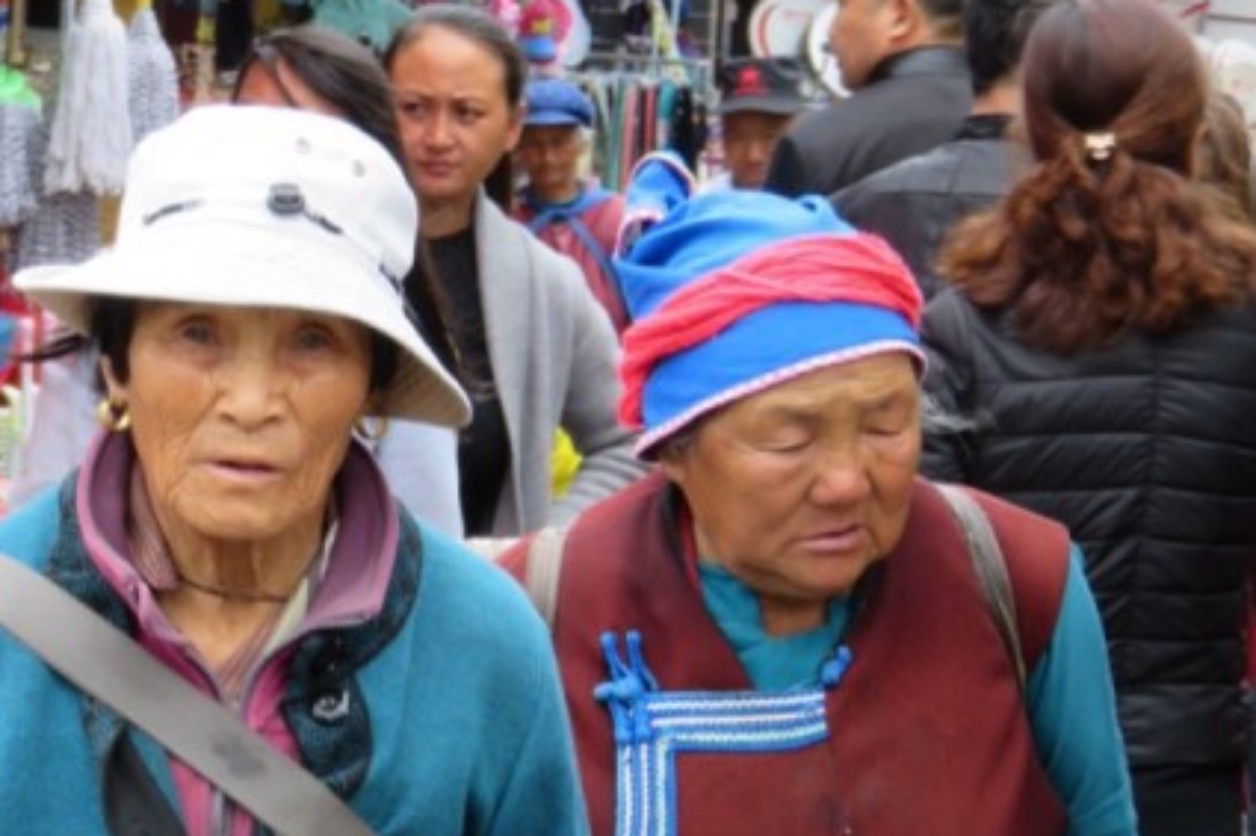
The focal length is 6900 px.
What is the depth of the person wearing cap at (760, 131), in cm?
1924.7
